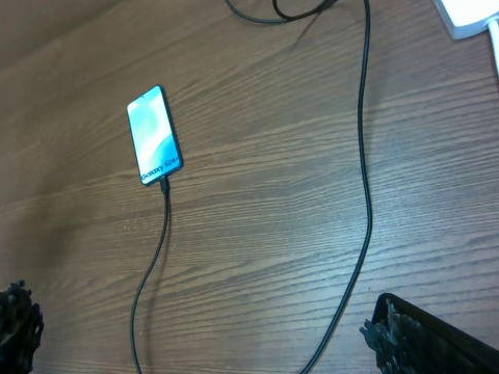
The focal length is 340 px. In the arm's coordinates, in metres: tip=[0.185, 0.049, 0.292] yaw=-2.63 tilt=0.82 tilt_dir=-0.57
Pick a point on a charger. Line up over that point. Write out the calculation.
Charger: pixel (470, 16)
Going straight down, the gripper lands at: (341, 288)
Error right in the image ≈ 0.150 m
Error up in the image ≈ 0.265 m
Image right, in the arm's axes = (cos(yaw), sin(yaw)) = (cos(-2.63), sin(-2.63)) = (-0.872, -0.490)
Image up, in the arm's axes = (-sin(yaw), cos(yaw)) = (0.490, -0.872)
Move = error right × image right + error up × image up = 0.150 × (-0.872, -0.490) + 0.265 × (0.490, -0.872) = (-0.001, -0.305) m
New position = tip + move = (0.185, 0.049) + (-0.001, -0.305) = (0.184, -0.256) m
Length of the move = √((-0.001)² + (-0.305)²) = 0.305 m
Already lined up (within 0.02 m)? 0.305 ≥ 0.02, so no
